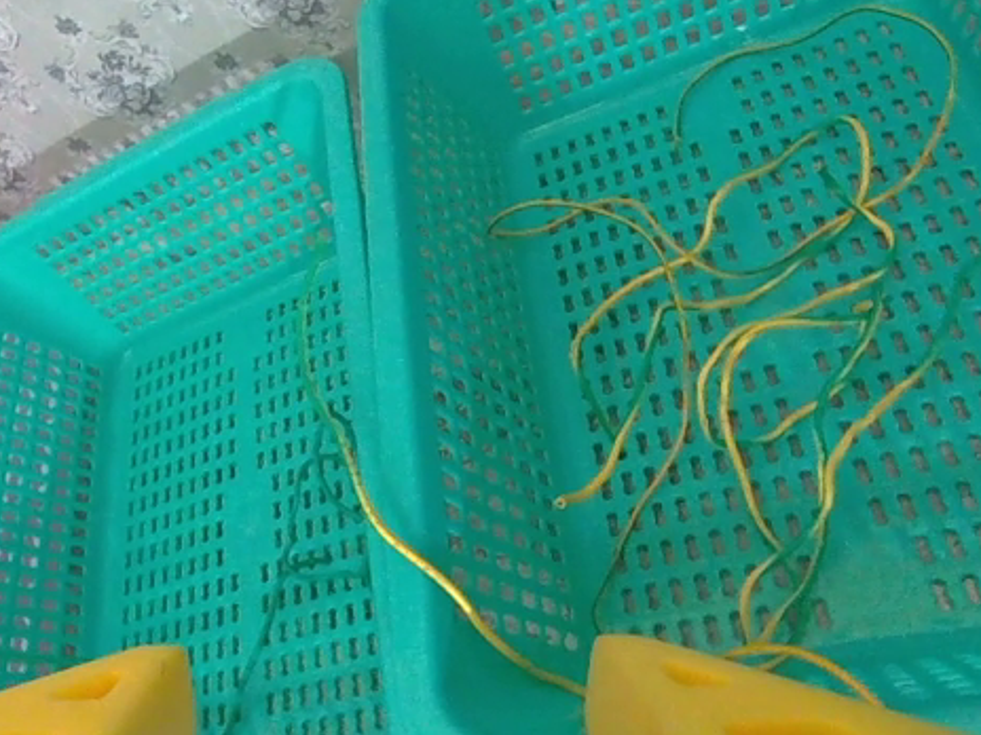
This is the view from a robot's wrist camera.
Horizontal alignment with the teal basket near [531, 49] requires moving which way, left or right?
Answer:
Right
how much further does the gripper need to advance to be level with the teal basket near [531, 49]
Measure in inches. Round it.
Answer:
Approx. 14 in
